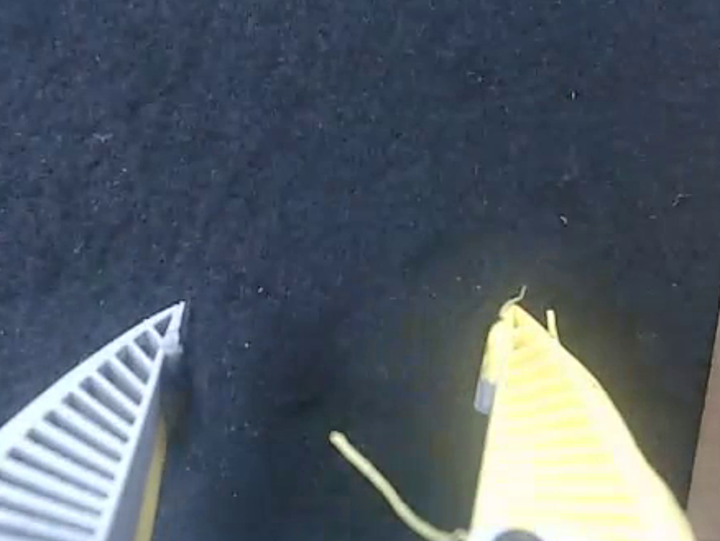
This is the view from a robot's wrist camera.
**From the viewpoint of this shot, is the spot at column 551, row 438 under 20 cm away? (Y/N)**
Y

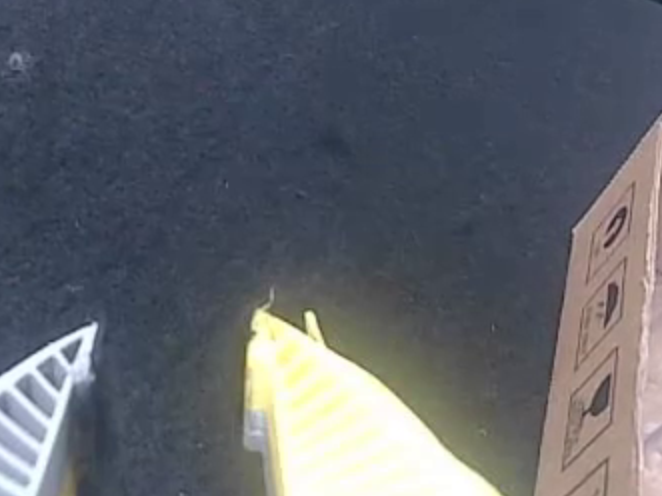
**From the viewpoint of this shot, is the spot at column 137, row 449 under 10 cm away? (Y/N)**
N

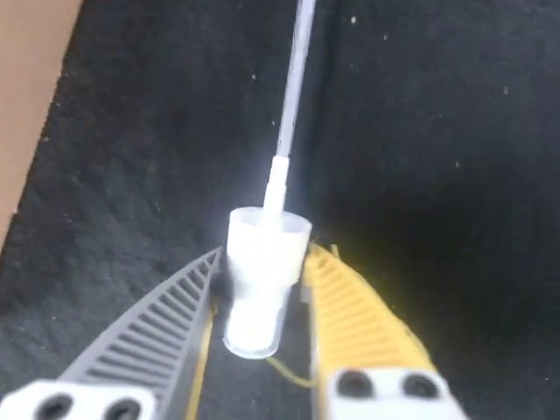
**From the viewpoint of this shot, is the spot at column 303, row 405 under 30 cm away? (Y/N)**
Y

